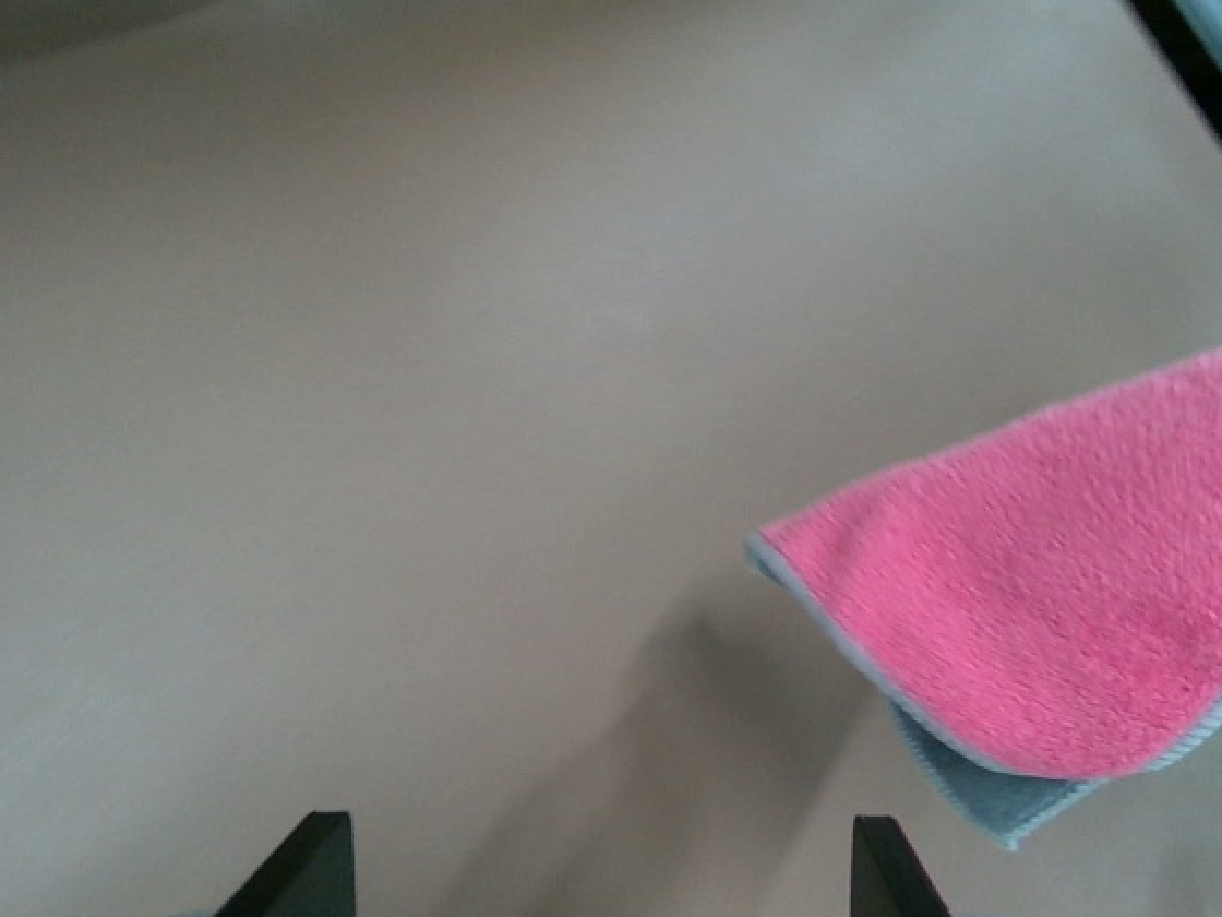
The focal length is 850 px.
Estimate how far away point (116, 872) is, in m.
0.277
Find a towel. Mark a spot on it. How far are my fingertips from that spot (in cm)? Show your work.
Where the fingertips would meet: at (606, 833), depth ≈ 16.4 cm
Towel: at (1068, 590), depth ≈ 31.4 cm
Ahead = object depth - fingertip depth = 31.4 - 16.4 = 15.0 cm
Right of the fingertips ≈ 16.3 cm
Down from the fingertips ≈ -3.4 cm
Total distance = √(ahead² + right² + down²) = √(15.0² + 16.3² + (-3.4)²) = 22.4 cm
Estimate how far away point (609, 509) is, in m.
0.431
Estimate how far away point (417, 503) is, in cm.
37.7
